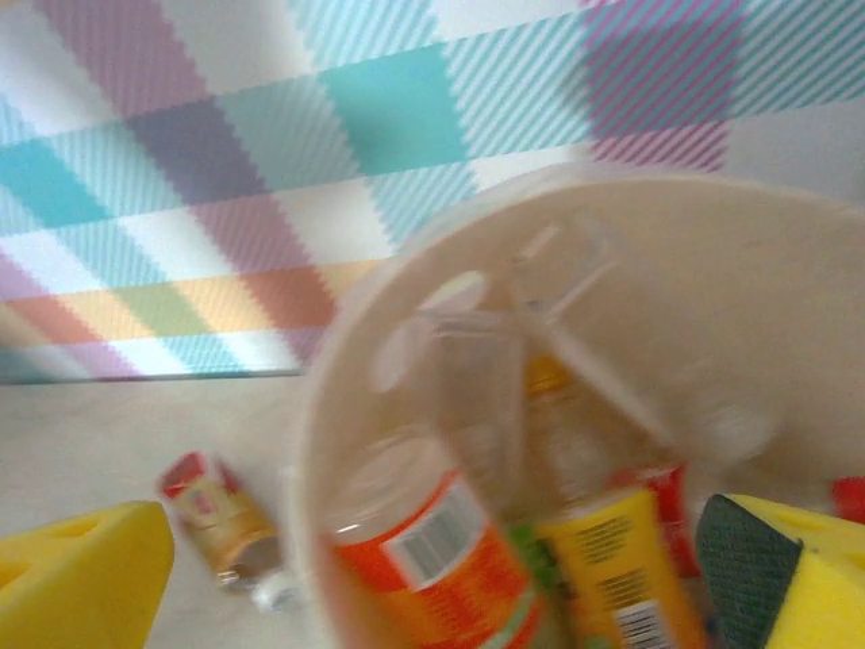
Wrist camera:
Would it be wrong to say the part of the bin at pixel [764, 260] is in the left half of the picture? Yes.
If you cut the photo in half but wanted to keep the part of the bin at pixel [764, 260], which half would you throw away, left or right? Left.
